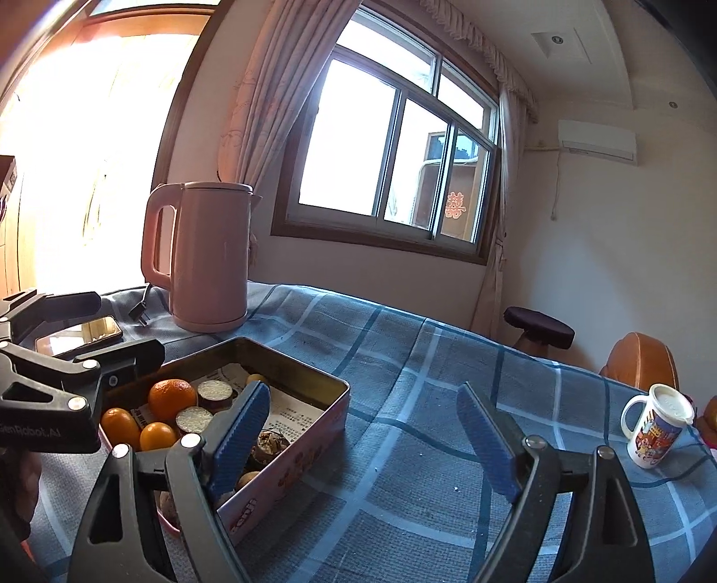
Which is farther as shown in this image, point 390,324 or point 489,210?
point 489,210

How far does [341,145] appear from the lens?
4.068 feet

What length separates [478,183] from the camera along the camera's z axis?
6.535 feet

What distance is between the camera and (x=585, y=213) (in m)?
1.639

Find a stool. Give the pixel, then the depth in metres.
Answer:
(537, 329), 1.649 metres

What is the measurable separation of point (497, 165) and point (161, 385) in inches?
100.02

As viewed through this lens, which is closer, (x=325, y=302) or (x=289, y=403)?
(x=289, y=403)

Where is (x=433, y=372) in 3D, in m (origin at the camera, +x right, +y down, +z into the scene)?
(0.097, 0.086, 0.357)

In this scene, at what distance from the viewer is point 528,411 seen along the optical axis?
30.1 centimetres

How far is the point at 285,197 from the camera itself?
1087 mm

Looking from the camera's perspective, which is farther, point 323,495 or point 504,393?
point 504,393

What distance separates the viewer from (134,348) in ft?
0.312

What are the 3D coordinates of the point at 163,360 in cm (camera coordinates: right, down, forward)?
(-10.3, 2.7, 11.4)

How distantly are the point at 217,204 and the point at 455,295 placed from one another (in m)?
1.973

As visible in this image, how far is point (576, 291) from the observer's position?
70.45 inches

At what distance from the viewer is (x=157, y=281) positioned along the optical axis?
13.85 inches

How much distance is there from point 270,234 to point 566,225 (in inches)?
90.67

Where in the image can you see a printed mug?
[656,425]

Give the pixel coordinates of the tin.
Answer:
[291, 356]

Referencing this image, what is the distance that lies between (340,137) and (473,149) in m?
1.277
